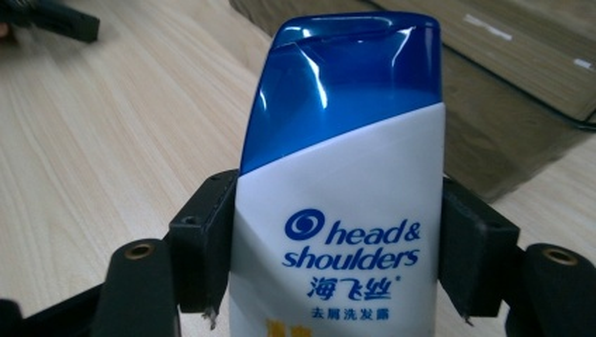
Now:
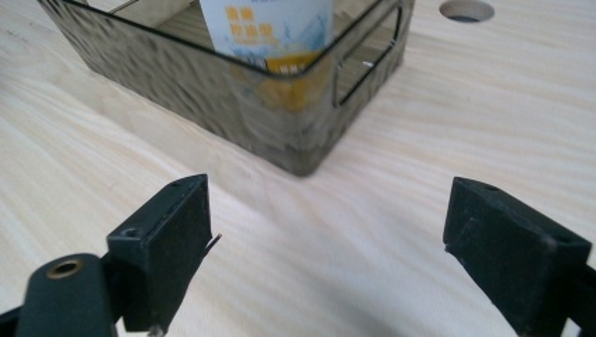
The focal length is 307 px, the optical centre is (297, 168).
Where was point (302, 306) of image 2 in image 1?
out of view
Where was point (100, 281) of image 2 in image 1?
on the gripper
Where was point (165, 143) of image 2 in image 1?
hidden
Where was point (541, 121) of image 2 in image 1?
out of view
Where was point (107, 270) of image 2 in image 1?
on the gripper
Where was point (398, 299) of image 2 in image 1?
out of view
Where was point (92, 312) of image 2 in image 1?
on the gripper
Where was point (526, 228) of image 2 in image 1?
on the gripper
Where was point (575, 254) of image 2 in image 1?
on the gripper
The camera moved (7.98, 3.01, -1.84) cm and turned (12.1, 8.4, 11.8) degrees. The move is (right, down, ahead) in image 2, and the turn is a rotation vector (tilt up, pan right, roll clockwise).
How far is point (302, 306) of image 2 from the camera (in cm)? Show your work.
In image 1: out of view, so can't triangulate
Depth by eye: about 14.8 cm
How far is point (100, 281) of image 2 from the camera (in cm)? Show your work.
In image 1: it moves with the camera, so can't triangulate
Depth by eye: about 5.5 cm
